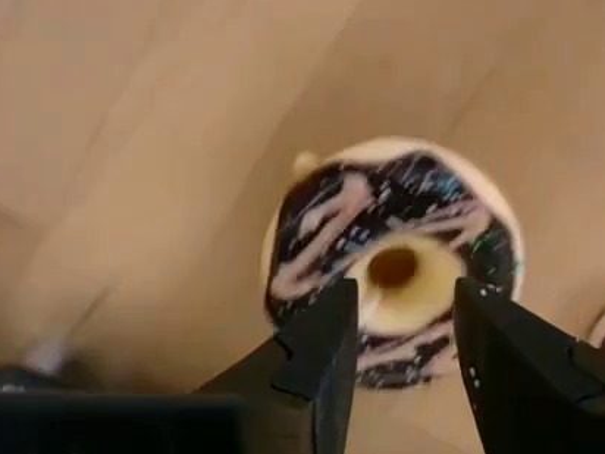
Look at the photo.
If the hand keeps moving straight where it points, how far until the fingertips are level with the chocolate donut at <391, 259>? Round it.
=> About 4 centimetres along the axis.
